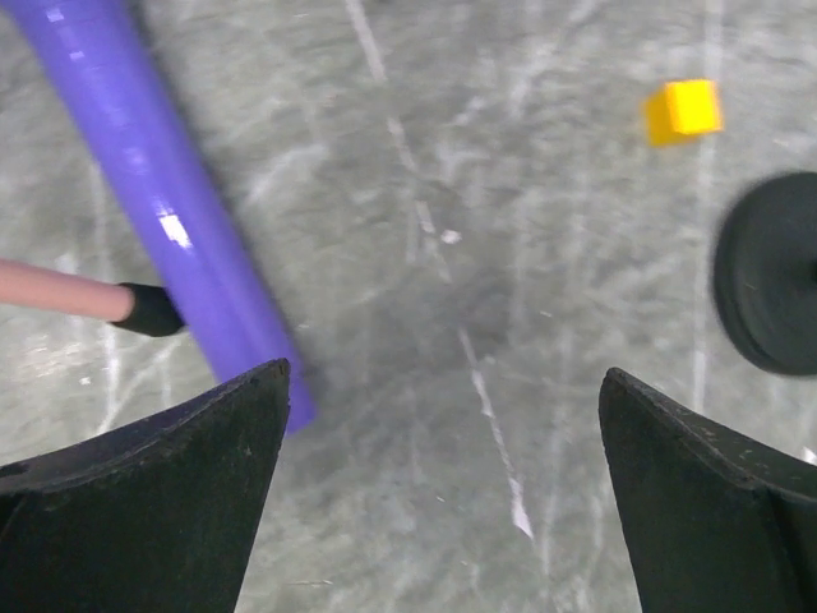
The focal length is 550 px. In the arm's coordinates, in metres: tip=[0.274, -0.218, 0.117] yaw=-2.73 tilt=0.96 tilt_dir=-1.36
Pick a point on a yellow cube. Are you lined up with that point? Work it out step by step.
Yellow cube: pixel (683, 115)
Going straight down, the gripper lands at: (388, 358)
Offset right in the image ≈ 0.137 m
Offset up in the image ≈ 0.118 m
Image right, in the arm's axes = (cos(yaw), sin(yaw)) = (cos(-2.73), sin(-2.73)) = (-0.916, -0.400)
Image up, in the arm's axes = (-sin(yaw), cos(yaw)) = (0.400, -0.916)
Move = offset right × image right + offset up × image up = 0.137 × (-0.916, -0.400) + 0.118 × (0.400, -0.916) = (-0.078, -0.163) m
Target = tip + move = (0.274, -0.218) + (-0.078, -0.163) = (0.196, -0.381) m
Length of the move = √((-0.078)² + (-0.163)²) = 0.181 m
Lined up (within 0.02 m)? 0.181 ≥ 0.02, so no
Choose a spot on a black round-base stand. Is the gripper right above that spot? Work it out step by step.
Black round-base stand: pixel (799, 325)
Going straight down, the gripper lands at: (388, 358)
Offset right in the image ≈ 0.220 m
Offset up in the image ≈ 0.019 m
Image right, in the arm's axes = (cos(yaw), sin(yaw)) = (cos(-2.73), sin(-2.73)) = (-0.916, -0.400)
Image up, in the arm's axes = (-sin(yaw), cos(yaw)) = (0.400, -0.916)
Move = offset right × image right + offset up × image up = 0.220 × (-0.916, -0.400) + 0.019 × (0.400, -0.916) = (-0.194, -0.105) m
Target = tip + move = (0.274, -0.218) + (-0.194, -0.105) = (0.080, -0.323) m
Length of the move = √((-0.194)² + (-0.105)²) = 0.221 m
Lined up (within 0.02 m)? 0.221 ≥ 0.02, so no
